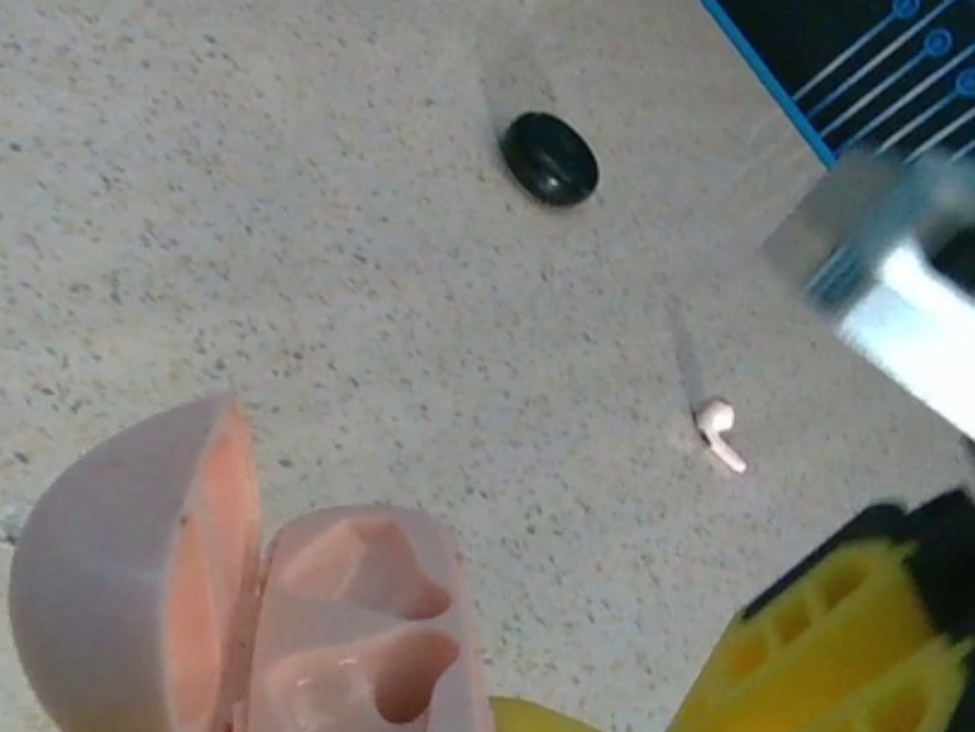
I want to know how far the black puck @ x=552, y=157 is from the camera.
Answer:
41.6 cm.
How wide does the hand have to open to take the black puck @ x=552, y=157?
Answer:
4.8 cm.
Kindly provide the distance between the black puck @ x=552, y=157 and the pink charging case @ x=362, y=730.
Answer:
37.9 cm.
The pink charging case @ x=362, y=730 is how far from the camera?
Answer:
7.4 cm.
